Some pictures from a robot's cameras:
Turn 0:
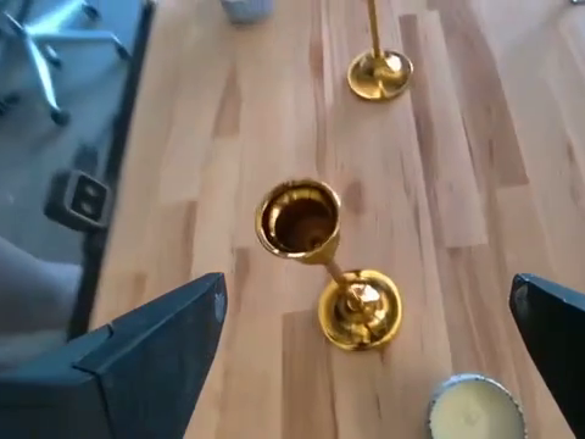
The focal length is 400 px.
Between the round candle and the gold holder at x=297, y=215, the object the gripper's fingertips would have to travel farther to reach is the round candle.
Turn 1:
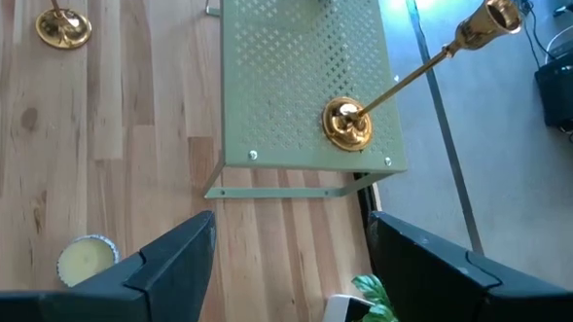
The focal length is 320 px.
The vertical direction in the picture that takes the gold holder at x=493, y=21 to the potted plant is down.
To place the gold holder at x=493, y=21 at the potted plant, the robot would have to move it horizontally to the left in the image.
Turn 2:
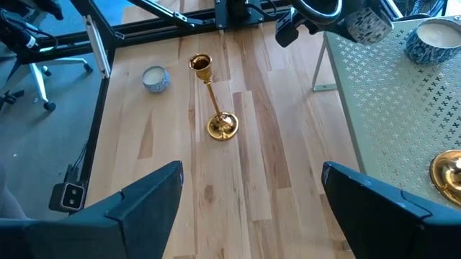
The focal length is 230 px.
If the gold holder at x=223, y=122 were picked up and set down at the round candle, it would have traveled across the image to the right.
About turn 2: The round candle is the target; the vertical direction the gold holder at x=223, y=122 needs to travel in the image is up.
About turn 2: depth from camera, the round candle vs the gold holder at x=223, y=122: closer
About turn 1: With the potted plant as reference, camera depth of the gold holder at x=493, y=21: closer.
